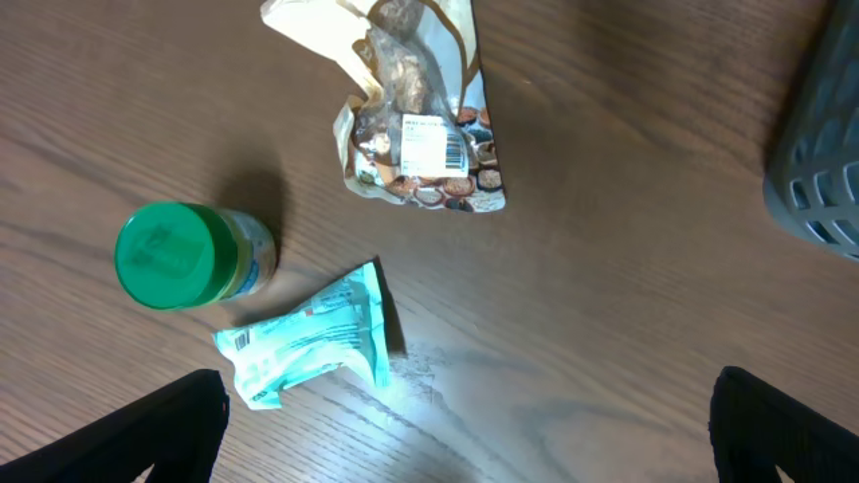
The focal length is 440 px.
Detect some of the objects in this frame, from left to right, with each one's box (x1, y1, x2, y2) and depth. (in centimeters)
1. jar with green lid: [114, 203, 276, 310]; 25.6 cm
2. light blue plastic packet: [213, 262, 391, 409]; 29.0 cm
3. snack bag: [262, 0, 506, 212]; 29.4 cm
4. gray plastic basket: [764, 0, 859, 260]; 23.9 cm

